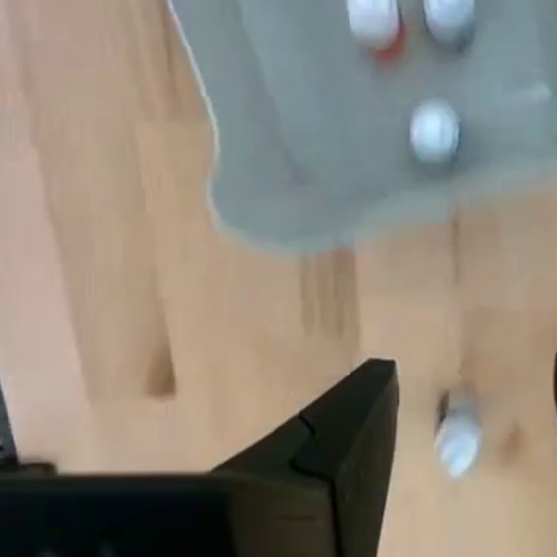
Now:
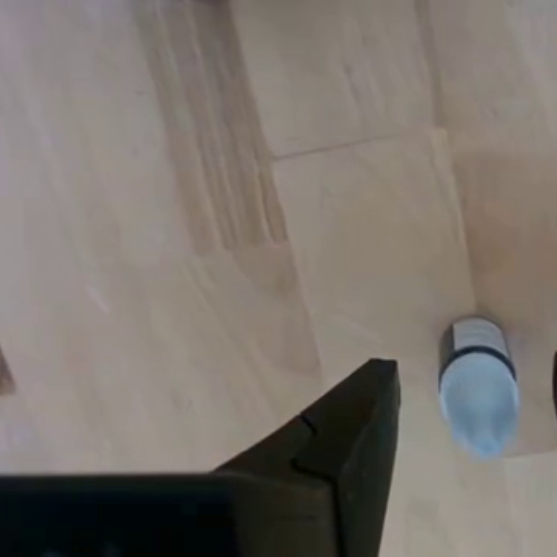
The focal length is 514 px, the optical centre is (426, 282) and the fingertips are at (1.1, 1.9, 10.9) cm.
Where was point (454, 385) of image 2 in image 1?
[446, 432]
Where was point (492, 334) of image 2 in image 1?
[471, 401]
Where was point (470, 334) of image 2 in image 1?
[458, 400]
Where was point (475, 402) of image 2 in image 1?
[457, 441]
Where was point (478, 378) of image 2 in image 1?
[460, 428]
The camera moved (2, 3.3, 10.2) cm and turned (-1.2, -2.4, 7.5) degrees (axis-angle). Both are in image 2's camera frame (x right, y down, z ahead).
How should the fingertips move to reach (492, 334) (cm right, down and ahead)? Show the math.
Match in image 1: (471, 401)
Lens distortion: small
With the camera's turn undone = (471, 401) rotated by (1.2, 2.4, -7.5) degrees = (507, 382)
Disparity in y = 382 − 334 = 48 px
Pixels from centre = 382 − 282 = 100 px
Depth = (focal length × move down − pixels from centre × move ahead) / disparity = (514 × 3.3 − 100 × 10.2) / 48 = (1696.2 − 1020) / 48 = 676.2 / 48 = 14.1 cm
Right of the camera = (x − centre x) × depth / focal length = (492 − 426) × 14.1 / 514 = 1.8 cm
Down from the camera = (y − centre y) × depth / focal length = (334 − 282) × 14.1 / 514 = 1.4 cm
Offset = (right, down, depth) − fingertips = (1.8, 1.4, 14.1) − (1.1, 1.9, 10.9) = (0.7, -0.5, 3.2) cm
Between the fingers? no
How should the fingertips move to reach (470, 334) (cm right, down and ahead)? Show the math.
Match in image 1: (458, 400)
Lens distortion: small
With the camera's turn undone = (458, 400) rotated by (1.2, 2.4, -7.5) degrees = (494, 383)
Disparity in y = 383 − 334 = 49 px
Pixels from centre = 383 − 282 = 101 px
Depth = (focal length × move down − pixels from centre × move ahead) / disparity = (514 × 3.3 − 101 × 10.2) / 49 = (1696.2 − 1030.2) / 49 = 666 / 49 = 13.6 cm
Right of the camera = (x − centre x) × depth / focal length = (470 − 426) × 13.6 / 514 = 1.2 cm
Down from the camera = (y − centre y) × depth / focal length = (334 − 282) × 13.6 / 514 = 1.4 cm
Offset = (right, down, depth) − fingertips = (1.2, 1.4, 13.6) − (1.1, 1.9, 10.9) = (0.1, -0.5, 2.7) cm
Between the fingers? no
